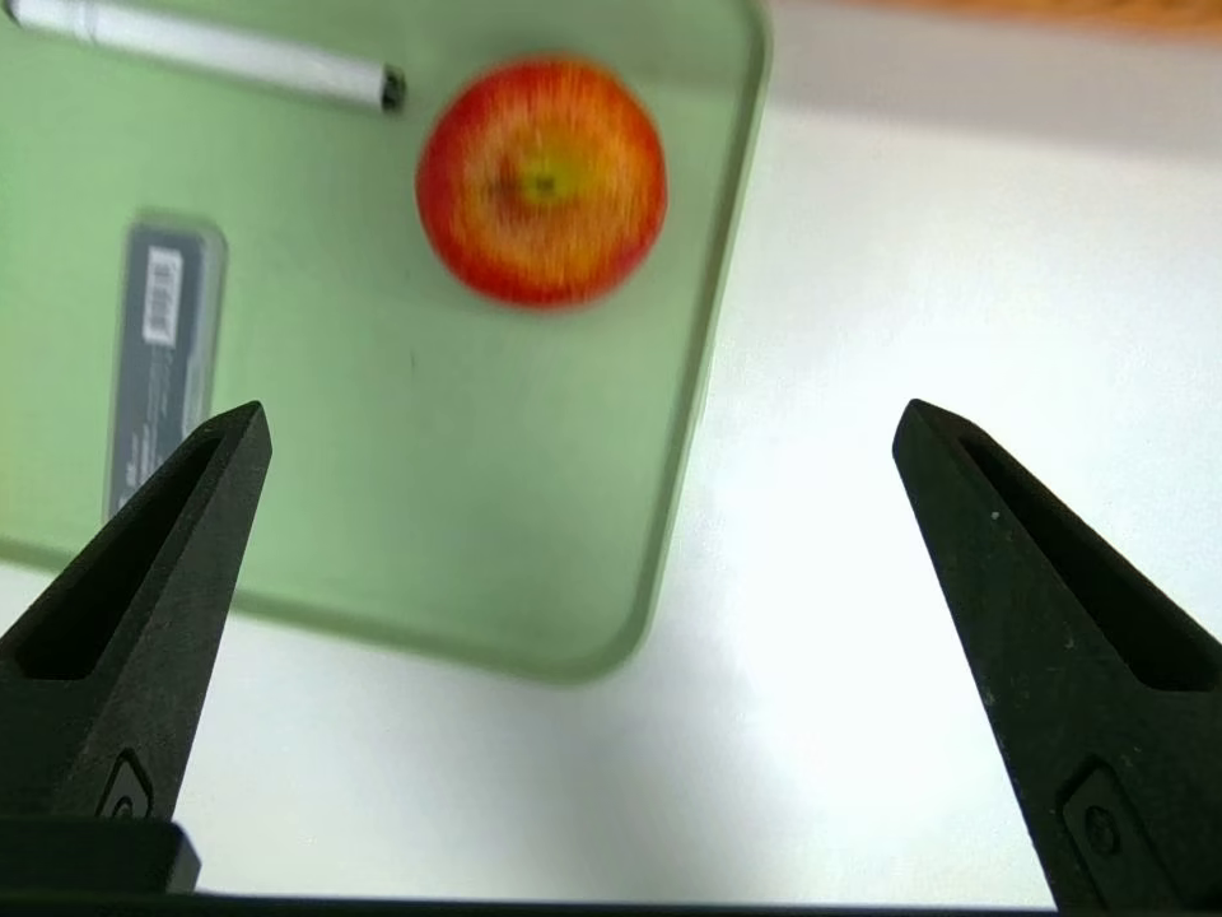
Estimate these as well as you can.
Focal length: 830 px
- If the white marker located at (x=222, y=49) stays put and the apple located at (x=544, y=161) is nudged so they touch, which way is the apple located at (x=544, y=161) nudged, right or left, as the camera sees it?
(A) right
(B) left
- (B) left
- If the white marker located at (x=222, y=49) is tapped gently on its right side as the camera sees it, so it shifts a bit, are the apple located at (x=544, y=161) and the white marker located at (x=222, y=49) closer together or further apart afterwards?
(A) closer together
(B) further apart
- (B) further apart
